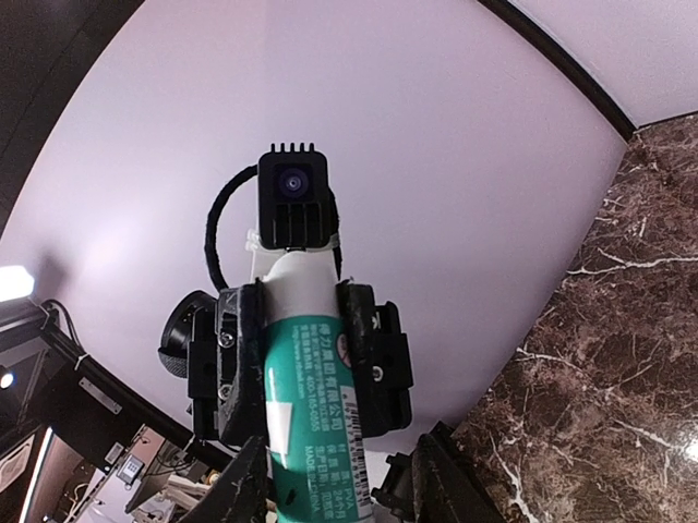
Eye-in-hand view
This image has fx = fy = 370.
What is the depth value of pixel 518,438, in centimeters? Maybe 44.3 cm.
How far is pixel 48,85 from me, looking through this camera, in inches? Maybe 80.6 in.
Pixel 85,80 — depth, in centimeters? 53.2 cm.
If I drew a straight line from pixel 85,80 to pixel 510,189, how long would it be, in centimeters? Just about 80.9 cm.
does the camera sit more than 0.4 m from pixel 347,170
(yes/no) Yes
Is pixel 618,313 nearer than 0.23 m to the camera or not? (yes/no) No
